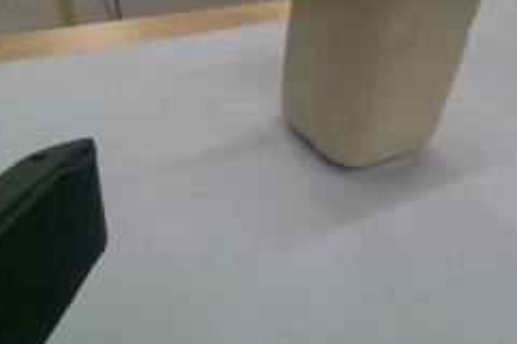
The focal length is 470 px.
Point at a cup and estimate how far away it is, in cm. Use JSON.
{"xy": [379, 48], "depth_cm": 21.8}
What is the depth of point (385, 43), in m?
0.217
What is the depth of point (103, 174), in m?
0.253
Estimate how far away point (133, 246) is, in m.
0.215
